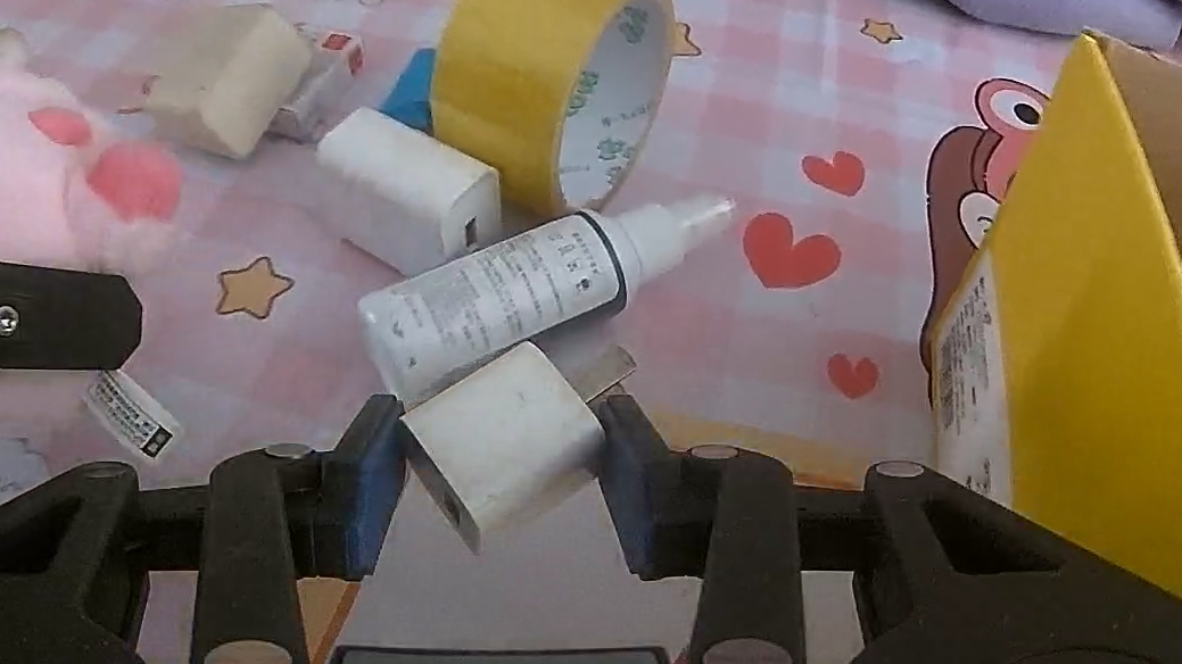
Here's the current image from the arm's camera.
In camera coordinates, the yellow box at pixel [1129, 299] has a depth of 0.124 m.
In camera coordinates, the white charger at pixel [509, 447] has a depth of 0.124 m.
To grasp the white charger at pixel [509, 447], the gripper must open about 0.028 m.
